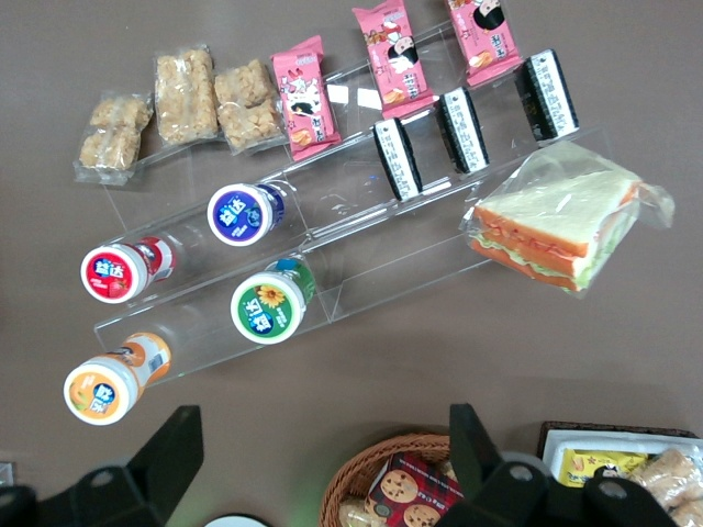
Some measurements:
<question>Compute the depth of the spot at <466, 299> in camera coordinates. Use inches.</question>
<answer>About 22 inches from the camera.</answer>
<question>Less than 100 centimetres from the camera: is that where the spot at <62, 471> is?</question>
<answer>Yep.</answer>
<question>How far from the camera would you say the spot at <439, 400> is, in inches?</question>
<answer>Maybe 23 inches.</answer>
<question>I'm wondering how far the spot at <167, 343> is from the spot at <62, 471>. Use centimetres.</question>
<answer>My estimate is 41 centimetres.</answer>
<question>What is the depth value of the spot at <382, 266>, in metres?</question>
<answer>It's 0.55 metres away.</answer>
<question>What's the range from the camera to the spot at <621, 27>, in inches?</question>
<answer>The depth is 19 inches.</answer>
